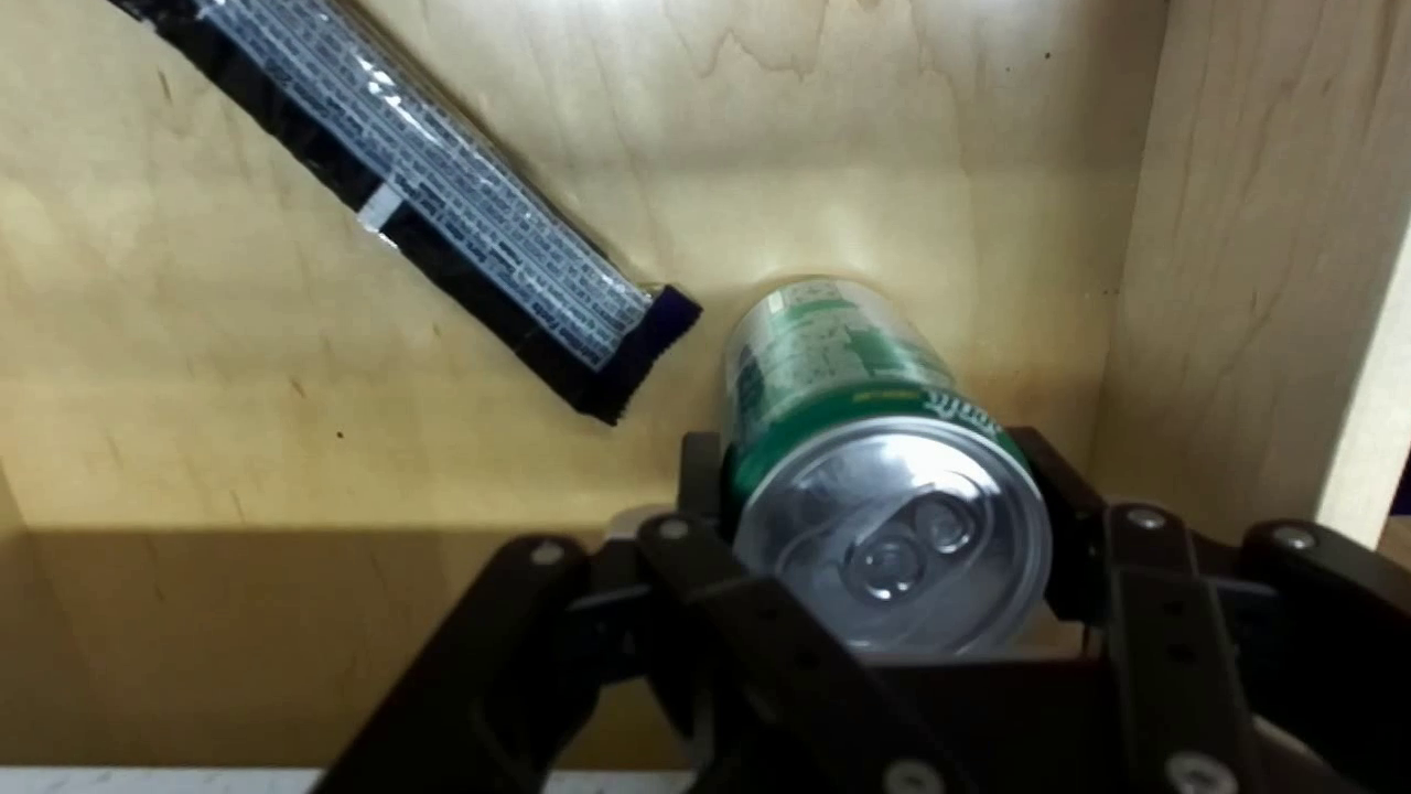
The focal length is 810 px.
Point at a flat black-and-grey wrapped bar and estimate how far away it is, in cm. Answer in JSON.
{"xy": [431, 186], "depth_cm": 19.3}
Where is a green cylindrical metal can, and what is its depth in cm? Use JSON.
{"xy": [876, 474], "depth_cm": 13.2}
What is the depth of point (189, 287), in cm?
22.8
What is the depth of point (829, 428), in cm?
13.2
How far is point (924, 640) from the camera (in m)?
0.14
